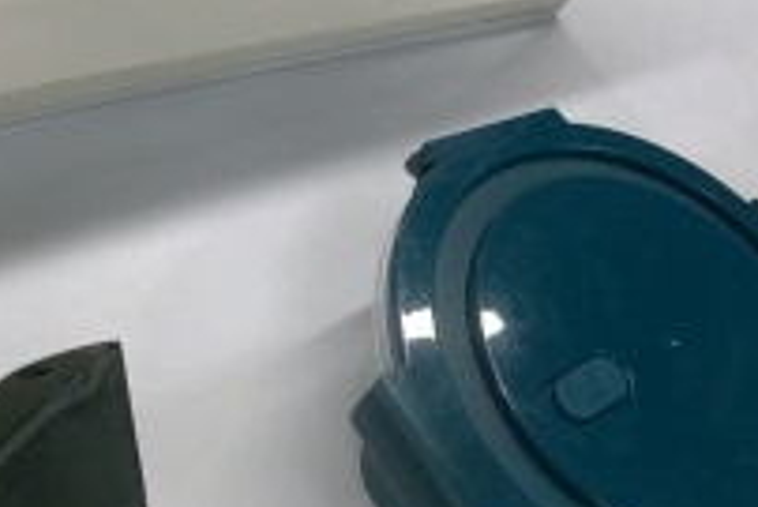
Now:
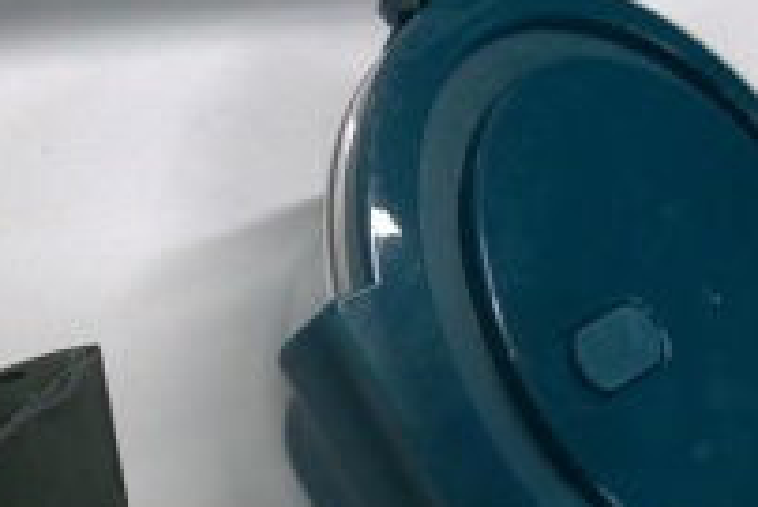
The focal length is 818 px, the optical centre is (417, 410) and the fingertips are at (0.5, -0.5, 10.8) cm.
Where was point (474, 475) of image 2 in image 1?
[485, 484]
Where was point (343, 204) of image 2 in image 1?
[383, 311]
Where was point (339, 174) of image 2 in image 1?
[380, 290]
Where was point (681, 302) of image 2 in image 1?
[643, 349]
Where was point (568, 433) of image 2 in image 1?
[554, 451]
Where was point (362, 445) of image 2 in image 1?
[407, 470]
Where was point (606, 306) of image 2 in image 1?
[581, 358]
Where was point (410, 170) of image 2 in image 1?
[428, 283]
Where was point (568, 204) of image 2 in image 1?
[549, 289]
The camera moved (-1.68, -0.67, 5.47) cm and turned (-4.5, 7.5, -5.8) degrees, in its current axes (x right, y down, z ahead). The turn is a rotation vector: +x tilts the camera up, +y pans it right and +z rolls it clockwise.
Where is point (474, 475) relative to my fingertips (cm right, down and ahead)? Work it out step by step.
In image 1: (485, 484)
Lens distortion: small
Without the rotation = (485, 484) rotated by (4.5, -7.5, 5.8) degrees = (373, 421)
Shift in x = 373 - 474 = -101 px
Pixels from centre = 373 - 417 = -44 px
Depth = (focal length * move right - pixels from centre * move ahead) / shift = (818 * (-1.68) - (-44) * 5.47) / (-101) = (-1374.24 - (-240.68)) / (-101) = -1133.56 / (-101) = 11.2 cm
Right of the camera = (x - centre x) * depth / focal length = (474 - 417) * 11.2 / 818 = 0.8 cm
Down from the camera = (y - centre y) * depth / focal length = (475 - 410) * 11.2 / 818 = 0.9 cm
Offset = (right, down, depth) - fingertips = (0.8, 0.9, 11.2) - (0.5, -0.5, 10.8) = (0.3, 1.4, 0.4) cm
Is that point where the fingertips would close? maybe
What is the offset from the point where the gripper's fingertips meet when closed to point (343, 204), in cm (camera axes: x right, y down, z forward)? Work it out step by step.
In image 1: (383, 311)
Lens distortion: small
Without the rotation = (383, 311) rotated by (4.5, -7.5, 5.8) degrees = (287, 235)
Shift in x = 287 - 343 = -56 px
Pixels from centre = 287 - 417 = -130 px
Depth = (focal length * move right - pixels from centre * move ahead) / shift = (818 * (-1.68) - (-130) * 5.47) / (-56) = (-1374.24 - (-711.1)) / (-56) = -663.14 / (-56) = 11.8 cm
Right of the camera = (x - centre x) * depth / focal length = (343 - 417) * 11.8 / 818 = -1.1 cm
Down from the camera = (y - centre y) * depth / focal length = (204 - 410) * 11.8 / 818 = -3.0 cm
Offset = (right, down, depth) - fingertips = (-1.1, -3.0, 11.8) - (0.5, -0.5, 10.8) = (-1.6, -2.5, 1.0) cm
Is that point where the fingertips would close? no
